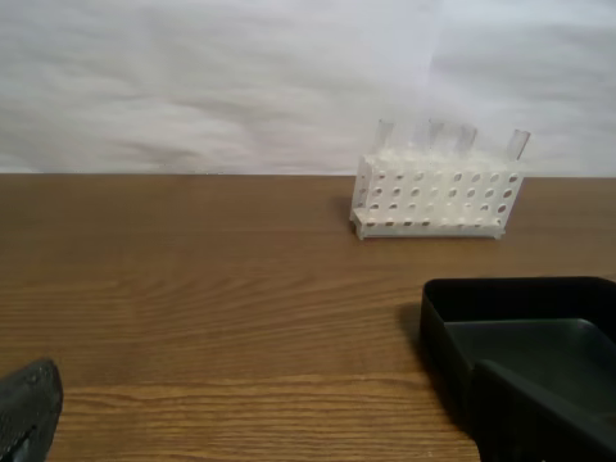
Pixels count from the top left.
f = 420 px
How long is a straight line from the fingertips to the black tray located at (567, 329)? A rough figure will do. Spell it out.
Thirty-nine centimetres
